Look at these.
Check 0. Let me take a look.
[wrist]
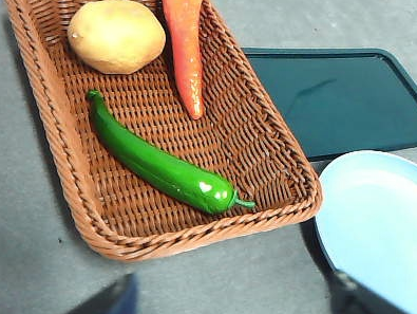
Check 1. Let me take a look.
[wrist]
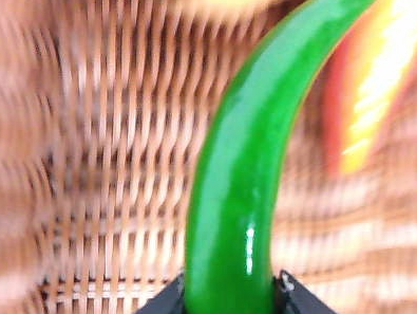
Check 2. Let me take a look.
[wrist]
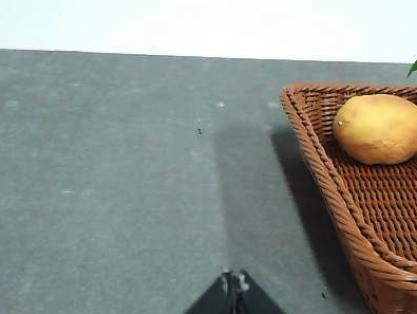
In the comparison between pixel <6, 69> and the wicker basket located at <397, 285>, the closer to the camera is the wicker basket located at <397, 285>.
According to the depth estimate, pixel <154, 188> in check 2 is 404 millimetres from the camera.
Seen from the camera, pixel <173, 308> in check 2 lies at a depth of 285 millimetres.
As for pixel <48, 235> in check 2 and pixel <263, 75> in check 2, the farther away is pixel <263, 75> in check 2.
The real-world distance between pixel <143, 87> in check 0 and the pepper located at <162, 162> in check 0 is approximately 115 millimetres.
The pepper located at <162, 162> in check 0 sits 375 millimetres from the camera.
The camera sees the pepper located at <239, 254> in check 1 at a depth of 102 millimetres.
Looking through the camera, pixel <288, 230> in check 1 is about 200 millimetres away.
